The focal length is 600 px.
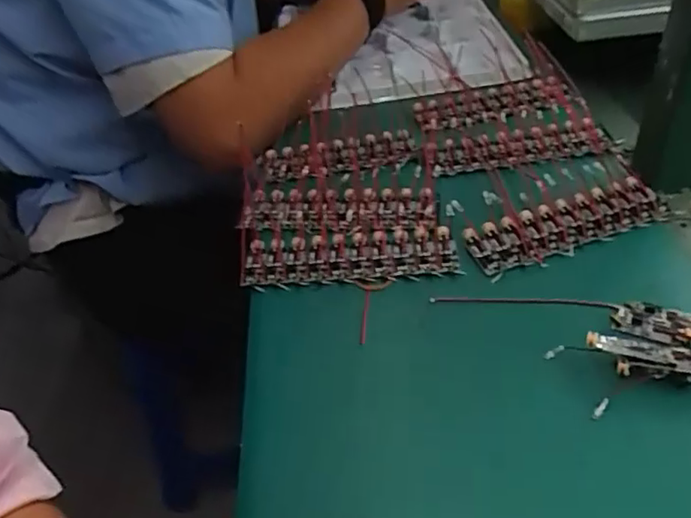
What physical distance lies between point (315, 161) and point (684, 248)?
0.306 meters

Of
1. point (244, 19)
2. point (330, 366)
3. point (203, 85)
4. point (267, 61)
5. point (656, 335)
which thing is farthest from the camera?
point (244, 19)

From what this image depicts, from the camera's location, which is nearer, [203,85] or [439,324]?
[439,324]

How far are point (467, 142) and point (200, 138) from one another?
251mm

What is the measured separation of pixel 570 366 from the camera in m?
0.356

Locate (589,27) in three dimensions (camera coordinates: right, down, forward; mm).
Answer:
(253, -240, 618)

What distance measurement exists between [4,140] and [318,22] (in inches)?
14.89

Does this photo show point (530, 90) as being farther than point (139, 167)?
No

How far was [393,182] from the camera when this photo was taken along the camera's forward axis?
19.94 inches

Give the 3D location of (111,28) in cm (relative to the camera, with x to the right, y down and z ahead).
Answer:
(-20.2, -19.9, 52.0)

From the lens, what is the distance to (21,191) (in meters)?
0.740

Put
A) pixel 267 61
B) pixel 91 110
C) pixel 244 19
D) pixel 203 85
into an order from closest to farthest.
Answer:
pixel 203 85, pixel 267 61, pixel 91 110, pixel 244 19

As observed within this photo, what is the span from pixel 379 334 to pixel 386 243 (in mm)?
77

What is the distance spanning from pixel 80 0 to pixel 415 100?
1.052ft

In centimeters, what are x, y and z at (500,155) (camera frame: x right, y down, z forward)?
(13.7, -9.2, 52.7)

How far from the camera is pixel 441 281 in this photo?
0.418 metres

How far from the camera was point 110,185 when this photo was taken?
2.276ft

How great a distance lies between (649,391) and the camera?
0.333 m

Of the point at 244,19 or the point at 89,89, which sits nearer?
the point at 89,89

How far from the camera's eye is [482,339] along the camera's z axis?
1.253 feet

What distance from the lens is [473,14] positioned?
2.591ft

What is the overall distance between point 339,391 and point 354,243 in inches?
4.36

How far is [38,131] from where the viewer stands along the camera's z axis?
671 mm
